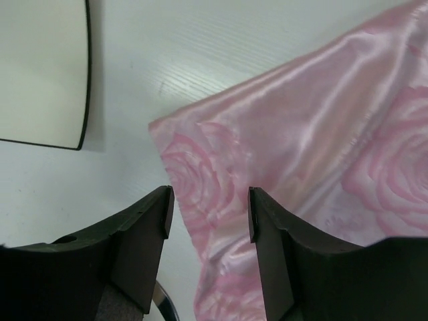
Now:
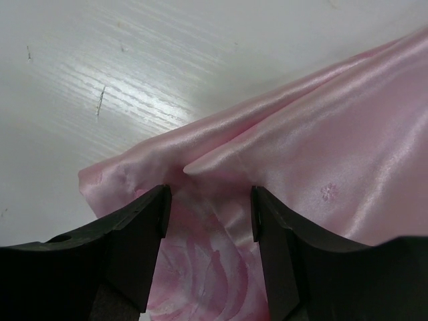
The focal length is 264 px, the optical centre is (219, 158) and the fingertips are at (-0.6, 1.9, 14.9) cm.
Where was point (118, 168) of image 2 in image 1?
[166, 121]
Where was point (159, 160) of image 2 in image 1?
[186, 118]
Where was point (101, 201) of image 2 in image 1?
[158, 137]
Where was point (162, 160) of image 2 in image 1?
[188, 118]
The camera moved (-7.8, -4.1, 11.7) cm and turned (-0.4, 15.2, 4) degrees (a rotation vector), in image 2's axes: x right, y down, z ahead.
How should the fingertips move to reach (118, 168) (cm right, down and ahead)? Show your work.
In image 1: (166, 121)
Lens distortion: small
Without the rotation = (166, 121) rotated by (0.4, -15.2, -4) degrees = (84, 122)
Disparity in y = 122 - 168 = -46 px
Pixels from centre = 122 - 158 = -36 px
Depth = (focal length * move down - pixels from centre * move ahead) / disparity = (264 * (-4.1) - (-36) * 11.7) / (-46) = (-1082.4 - (-421.2)) / (-46) = -661.2 / (-46) = 14.4 cm
Right of the camera = (x - centre x) * depth / focal length = (118 - 219) * 14.4 / 264 = -5.5 cm
Down from the camera = (y - centre y) * depth / focal length = (168 - 158) * 14.4 / 264 = 0.5 cm
From the fingertips = (right, down, depth) - fingertips = (-5.5, 0.5, 14.4) - (-0.6, 1.9, 14.9) = (-4.9, -1.4, -0.5) cm
Between the fingers? maybe
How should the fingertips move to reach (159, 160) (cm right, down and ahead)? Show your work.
In image 1: (186, 118)
Lens distortion: small
Without the rotation = (186, 118) rotated by (0.4, -15.2, -4) degrees = (107, 118)
Disparity in x = 107 - 159 = -52 px
Pixels from centre = 107 - 219 = -112 px
Depth = (focal length * move right - pixels from centre * move ahead) / disparity = (264 * (-7.8) - (-112) * 11.7) / (-52) = (-2059.2 - (-1310.4)) / (-52) = -748.8 / (-52) = 14.4 cm
Right of the camera = (x - centre x) * depth / focal length = (159 - 219) * 14.4 / 264 = -3.3 cm
Down from the camera = (y - centre y) * depth / focal length = (160 - 158) * 14.4 / 264 = 0.1 cm
From the fingertips = (right, down, depth) - fingertips = (-3.3, 0.1, 14.4) - (-0.6, 1.9, 14.9) = (-2.7, -1.8, -0.5) cm
Between the fingers? maybe
